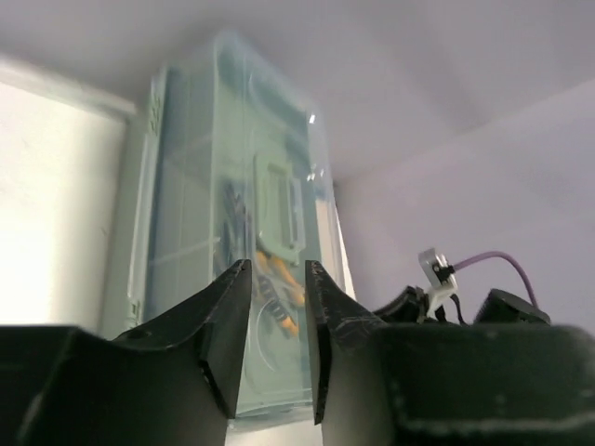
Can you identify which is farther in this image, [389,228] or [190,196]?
[389,228]

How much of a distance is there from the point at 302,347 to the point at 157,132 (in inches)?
10.57

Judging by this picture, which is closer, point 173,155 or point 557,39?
point 173,155

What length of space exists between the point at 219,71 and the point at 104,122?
202 millimetres

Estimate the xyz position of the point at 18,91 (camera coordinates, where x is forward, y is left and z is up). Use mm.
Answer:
(413, 312, 155)

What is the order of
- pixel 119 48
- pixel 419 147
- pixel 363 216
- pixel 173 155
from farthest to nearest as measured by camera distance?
pixel 363 216 > pixel 419 147 > pixel 119 48 > pixel 173 155

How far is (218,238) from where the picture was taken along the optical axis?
12.05 inches

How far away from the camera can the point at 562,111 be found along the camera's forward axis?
70.3 cm

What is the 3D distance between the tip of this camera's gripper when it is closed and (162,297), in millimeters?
215

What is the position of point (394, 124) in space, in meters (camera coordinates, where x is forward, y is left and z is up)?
(0.718, -0.206, 0.202)

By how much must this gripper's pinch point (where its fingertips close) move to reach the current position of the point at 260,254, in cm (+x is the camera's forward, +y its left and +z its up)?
(18.0, 2.1, -0.8)

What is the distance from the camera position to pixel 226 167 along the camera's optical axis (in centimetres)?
34.6

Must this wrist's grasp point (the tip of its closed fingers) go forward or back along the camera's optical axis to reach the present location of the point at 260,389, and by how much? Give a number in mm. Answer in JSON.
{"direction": "forward", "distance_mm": 164}

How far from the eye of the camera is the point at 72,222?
0.415 metres

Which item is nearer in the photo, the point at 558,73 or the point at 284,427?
the point at 284,427

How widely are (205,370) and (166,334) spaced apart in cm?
1.1

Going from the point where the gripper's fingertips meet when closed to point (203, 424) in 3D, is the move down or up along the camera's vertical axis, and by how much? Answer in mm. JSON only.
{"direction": "down", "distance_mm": 24}

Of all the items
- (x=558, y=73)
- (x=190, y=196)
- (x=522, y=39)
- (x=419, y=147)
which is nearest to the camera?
(x=190, y=196)

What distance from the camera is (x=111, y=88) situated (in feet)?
1.615

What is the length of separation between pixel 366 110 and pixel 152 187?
428mm

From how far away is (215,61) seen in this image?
0.389m

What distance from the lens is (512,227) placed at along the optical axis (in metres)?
0.736

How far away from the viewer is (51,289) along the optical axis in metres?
0.378

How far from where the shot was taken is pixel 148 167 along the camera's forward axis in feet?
1.223

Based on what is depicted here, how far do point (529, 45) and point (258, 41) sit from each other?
1.366 ft

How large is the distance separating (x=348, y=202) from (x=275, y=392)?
2.314ft

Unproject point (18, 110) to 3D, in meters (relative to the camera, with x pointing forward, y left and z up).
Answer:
(0.407, 0.307, 0.132)
